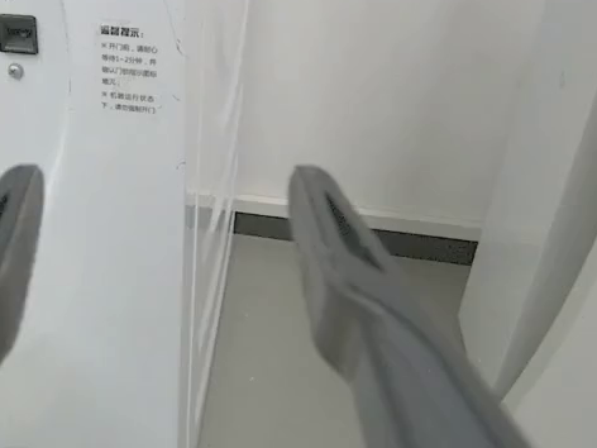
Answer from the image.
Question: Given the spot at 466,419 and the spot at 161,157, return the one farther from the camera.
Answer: The spot at 161,157.

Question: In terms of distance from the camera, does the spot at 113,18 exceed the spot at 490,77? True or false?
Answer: False.

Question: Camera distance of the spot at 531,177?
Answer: 63.7 cm.

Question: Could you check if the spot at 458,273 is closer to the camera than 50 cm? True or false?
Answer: False.

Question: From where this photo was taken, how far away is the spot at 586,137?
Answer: 54.2 cm.

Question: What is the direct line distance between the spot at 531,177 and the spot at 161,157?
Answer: 42.0 cm.

